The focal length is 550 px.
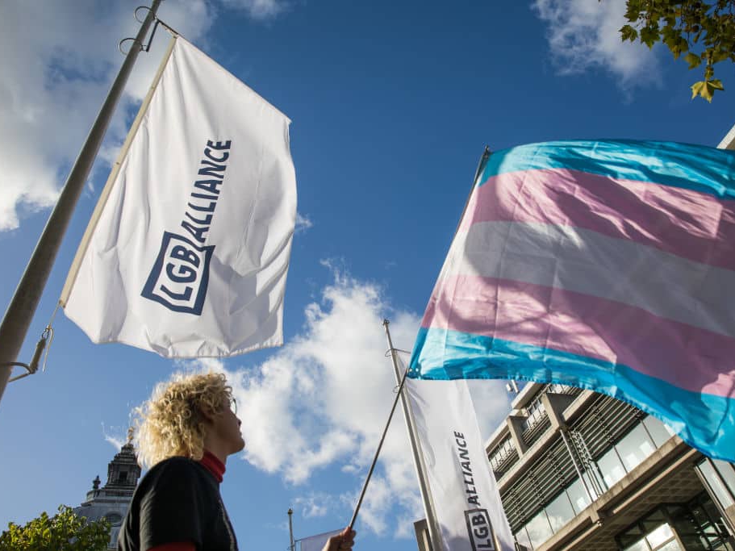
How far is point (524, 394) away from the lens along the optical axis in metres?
29.7

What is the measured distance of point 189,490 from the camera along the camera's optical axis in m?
2.03

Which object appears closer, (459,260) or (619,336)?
(619,336)

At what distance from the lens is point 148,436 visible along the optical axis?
2.65 metres

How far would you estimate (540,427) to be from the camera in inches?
1079

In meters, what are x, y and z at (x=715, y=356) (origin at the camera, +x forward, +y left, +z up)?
(4.30, -2.75, -0.64)

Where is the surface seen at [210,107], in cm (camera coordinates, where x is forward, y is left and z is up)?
(698, 198, 211)

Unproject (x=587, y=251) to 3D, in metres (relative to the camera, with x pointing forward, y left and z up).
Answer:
(5.33, -2.15, 0.24)

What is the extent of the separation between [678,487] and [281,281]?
1746cm

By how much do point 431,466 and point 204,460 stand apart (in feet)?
30.4

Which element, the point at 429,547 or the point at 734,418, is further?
the point at 429,547

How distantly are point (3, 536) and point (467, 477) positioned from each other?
54.5 ft

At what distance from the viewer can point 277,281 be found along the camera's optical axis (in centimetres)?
610

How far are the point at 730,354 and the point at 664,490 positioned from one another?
16.6 meters

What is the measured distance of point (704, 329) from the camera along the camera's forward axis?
4469 mm

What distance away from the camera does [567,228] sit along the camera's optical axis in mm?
5609

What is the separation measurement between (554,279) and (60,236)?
4271mm

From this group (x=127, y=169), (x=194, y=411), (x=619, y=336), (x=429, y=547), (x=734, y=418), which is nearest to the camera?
(x=194, y=411)

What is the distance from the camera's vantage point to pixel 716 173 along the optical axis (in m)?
5.54

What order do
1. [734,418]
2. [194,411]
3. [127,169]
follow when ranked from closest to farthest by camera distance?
1. [194,411]
2. [734,418]
3. [127,169]

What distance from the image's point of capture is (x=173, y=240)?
18.2 ft

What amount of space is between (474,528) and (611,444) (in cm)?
1236

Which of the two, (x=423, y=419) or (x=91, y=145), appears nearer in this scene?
(x=91, y=145)
